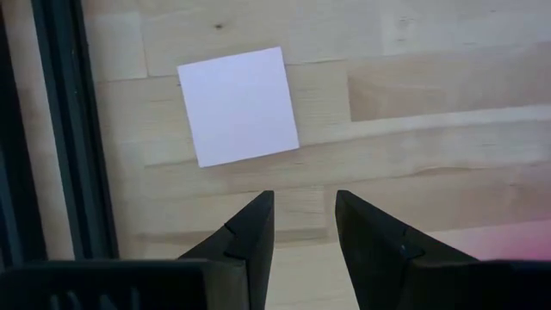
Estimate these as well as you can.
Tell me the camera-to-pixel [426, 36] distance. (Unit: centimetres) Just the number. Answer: 21.7
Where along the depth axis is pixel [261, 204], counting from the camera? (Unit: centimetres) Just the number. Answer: 9.1
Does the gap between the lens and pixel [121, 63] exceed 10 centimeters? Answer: Yep.
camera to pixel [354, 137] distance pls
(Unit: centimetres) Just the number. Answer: 22.3
